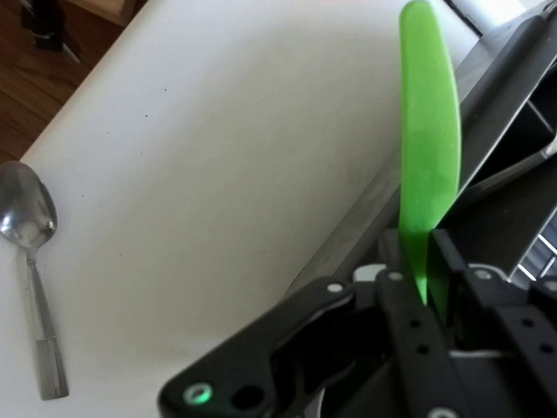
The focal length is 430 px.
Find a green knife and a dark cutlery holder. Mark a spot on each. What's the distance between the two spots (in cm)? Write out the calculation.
Green knife: at (429, 116), depth ~ 15.3 cm
Dark cutlery holder: at (503, 217), depth ~ 24.1 cm
Offset in the image plane ~ 7.2 cm
Depth offset = 24.1 - 15.3 = 8.8 cm
Total distance = sqrt(offset in the image plane**2 + depth offset**2) = sqrt(7.2**2 + 8.8**2) = 11.4 cm
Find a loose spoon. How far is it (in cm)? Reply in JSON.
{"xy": [24, 209], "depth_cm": 26.3}
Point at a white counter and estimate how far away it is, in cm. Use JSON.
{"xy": [225, 144], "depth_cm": 31.7}
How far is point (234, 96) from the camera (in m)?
0.316
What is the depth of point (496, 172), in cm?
25.1
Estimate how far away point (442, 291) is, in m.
0.145
